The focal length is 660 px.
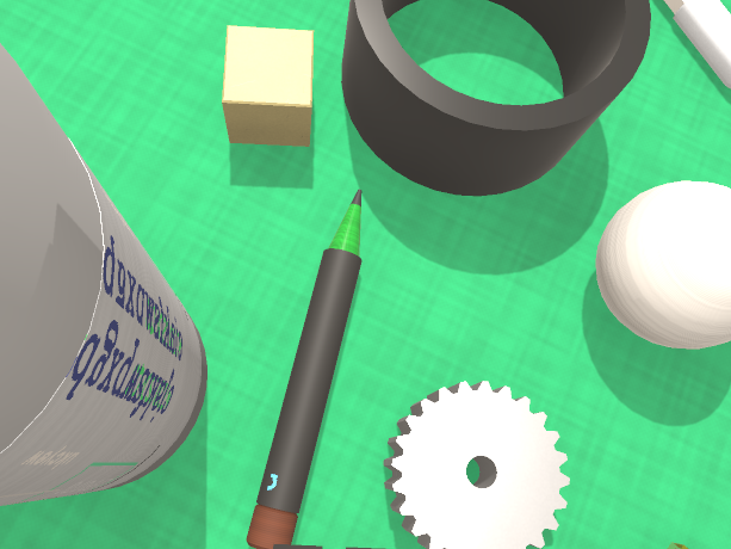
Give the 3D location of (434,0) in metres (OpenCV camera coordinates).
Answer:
(0.027, -0.106, 0.255)

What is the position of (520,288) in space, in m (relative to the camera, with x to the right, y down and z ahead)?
(0.053, 0.005, 0.226)

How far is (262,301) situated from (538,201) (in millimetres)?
104

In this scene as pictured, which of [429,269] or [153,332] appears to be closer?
[153,332]

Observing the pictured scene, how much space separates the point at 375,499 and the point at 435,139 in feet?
0.367

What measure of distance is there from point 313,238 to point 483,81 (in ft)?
0.293

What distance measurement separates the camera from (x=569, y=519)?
207mm

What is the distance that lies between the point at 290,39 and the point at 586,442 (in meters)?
0.161

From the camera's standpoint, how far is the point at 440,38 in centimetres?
25.0

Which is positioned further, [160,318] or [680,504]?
[680,504]

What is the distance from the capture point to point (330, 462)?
0.667 feet

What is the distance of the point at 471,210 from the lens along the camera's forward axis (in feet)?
0.761

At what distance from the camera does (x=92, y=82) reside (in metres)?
0.230

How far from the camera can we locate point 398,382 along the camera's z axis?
0.212 metres

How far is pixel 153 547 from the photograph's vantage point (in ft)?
0.627

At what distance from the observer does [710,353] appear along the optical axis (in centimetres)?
22.7
